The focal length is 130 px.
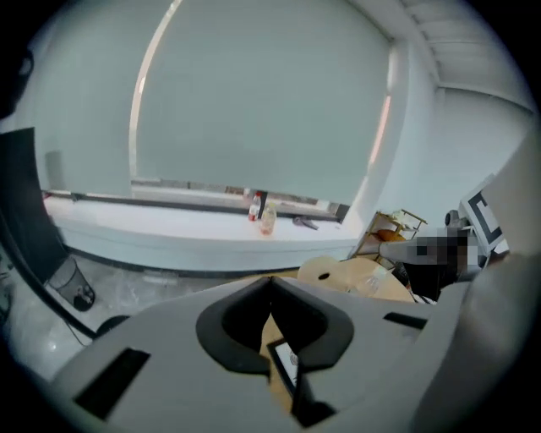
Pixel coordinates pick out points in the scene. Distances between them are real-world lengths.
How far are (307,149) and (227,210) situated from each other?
2.467ft

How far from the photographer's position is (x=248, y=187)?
85.5 cm

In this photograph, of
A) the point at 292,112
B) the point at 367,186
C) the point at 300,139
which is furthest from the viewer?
the point at 367,186

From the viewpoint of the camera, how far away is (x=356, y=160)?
997 mm

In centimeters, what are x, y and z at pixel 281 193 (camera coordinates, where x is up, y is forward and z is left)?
(16.3, 94.9, -7.7)

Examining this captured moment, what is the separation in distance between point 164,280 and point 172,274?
0.07m

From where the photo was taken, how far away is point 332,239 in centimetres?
105.1

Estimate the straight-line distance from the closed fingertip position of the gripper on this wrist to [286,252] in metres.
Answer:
0.86

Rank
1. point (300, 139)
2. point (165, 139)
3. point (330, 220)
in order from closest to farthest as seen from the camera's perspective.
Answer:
point (165, 139) → point (300, 139) → point (330, 220)

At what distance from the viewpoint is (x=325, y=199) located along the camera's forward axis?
110.1 cm

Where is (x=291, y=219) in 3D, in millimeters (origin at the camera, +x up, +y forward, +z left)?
(-44, 1195, -184)

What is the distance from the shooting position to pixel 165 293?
0.62 metres

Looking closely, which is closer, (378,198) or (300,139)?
(300,139)

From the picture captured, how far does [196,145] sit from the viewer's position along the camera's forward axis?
640 millimetres

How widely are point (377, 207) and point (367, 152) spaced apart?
1.815ft

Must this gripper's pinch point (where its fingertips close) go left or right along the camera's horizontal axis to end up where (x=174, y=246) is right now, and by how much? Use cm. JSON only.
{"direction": "left", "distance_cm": 56.7}

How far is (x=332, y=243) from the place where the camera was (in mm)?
1076

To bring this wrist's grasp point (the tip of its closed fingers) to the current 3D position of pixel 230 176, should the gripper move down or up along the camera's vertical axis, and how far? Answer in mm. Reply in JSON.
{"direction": "up", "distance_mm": 303}

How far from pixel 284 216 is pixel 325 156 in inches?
24.52

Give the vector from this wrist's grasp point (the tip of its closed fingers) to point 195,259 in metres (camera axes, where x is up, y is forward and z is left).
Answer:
(-0.229, 0.608, 0.490)

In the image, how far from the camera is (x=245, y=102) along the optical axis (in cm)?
59.8

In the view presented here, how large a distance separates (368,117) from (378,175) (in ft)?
1.83

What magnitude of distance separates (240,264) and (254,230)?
10.33 inches

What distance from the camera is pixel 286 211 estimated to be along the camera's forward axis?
3.946ft

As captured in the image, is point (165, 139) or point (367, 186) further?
point (367, 186)

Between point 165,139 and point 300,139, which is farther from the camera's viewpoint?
point 300,139

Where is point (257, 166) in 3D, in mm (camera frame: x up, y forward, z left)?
(320, 806, 94)
